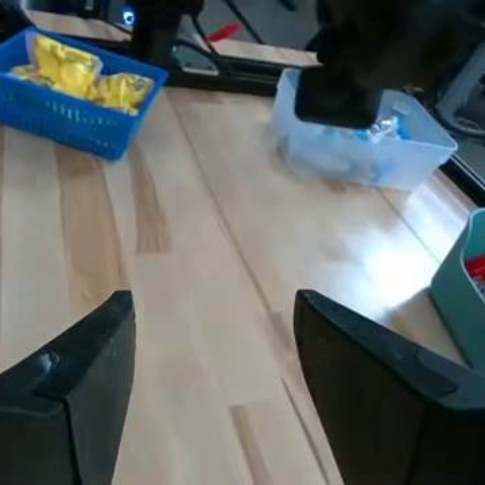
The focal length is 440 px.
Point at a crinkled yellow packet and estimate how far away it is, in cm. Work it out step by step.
Location: (66, 65)
Opposite edges: (31, 55), (95, 79)
Span in pixels = sqrt((95 - 31)^2 + (79 - 55)^2) = 68 px
Real span: about 6.0 cm
Distance from the camera = focal length * real span / span in pixels = 440 * 6.0 / 68 = 38.8 cm
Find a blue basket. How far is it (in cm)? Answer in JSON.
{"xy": [33, 108], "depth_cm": 38.9}
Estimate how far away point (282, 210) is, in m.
0.426
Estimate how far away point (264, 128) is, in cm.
53.9
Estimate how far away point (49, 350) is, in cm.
7.2
